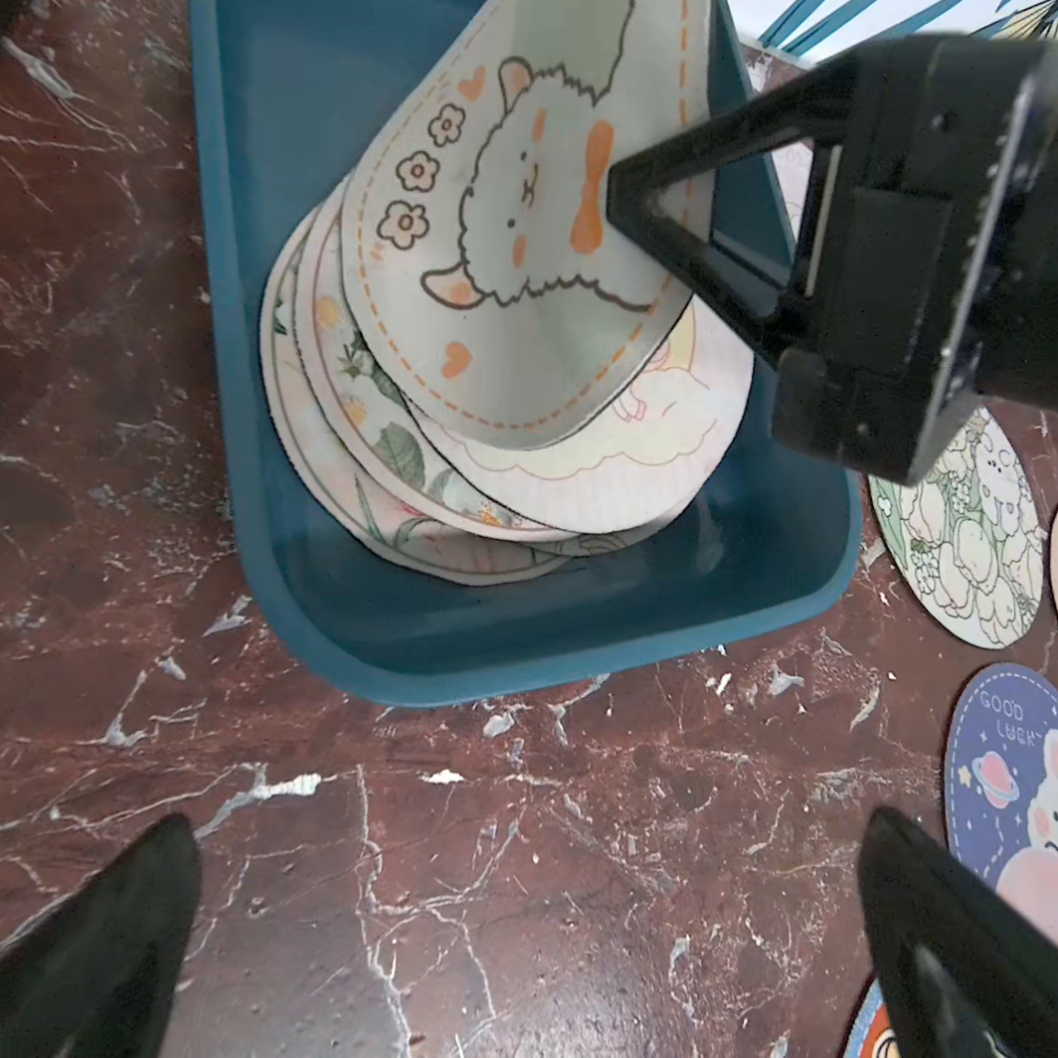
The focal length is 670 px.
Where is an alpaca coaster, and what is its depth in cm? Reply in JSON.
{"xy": [513, 309], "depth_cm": 24.3}
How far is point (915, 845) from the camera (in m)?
0.08
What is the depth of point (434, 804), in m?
0.24
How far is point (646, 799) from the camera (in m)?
0.28
